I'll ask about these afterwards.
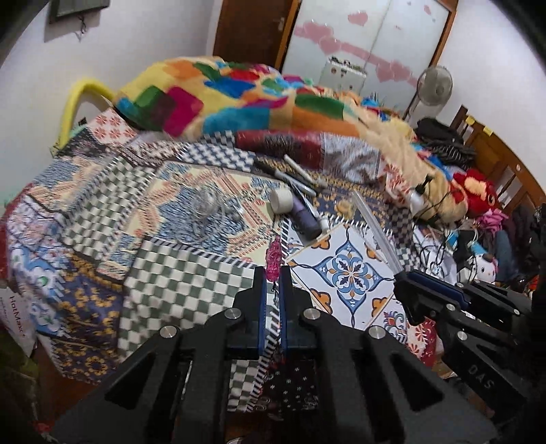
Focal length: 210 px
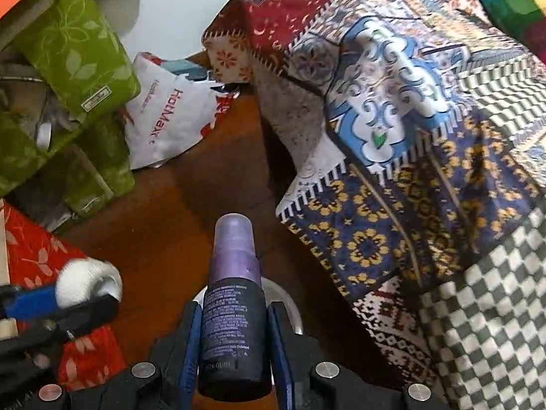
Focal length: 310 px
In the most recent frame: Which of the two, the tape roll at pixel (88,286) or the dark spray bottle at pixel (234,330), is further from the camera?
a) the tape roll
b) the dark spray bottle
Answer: a)
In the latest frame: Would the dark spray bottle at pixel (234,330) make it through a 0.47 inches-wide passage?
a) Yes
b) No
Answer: b)
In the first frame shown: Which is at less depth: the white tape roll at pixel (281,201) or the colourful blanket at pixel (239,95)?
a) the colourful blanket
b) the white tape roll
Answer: b)
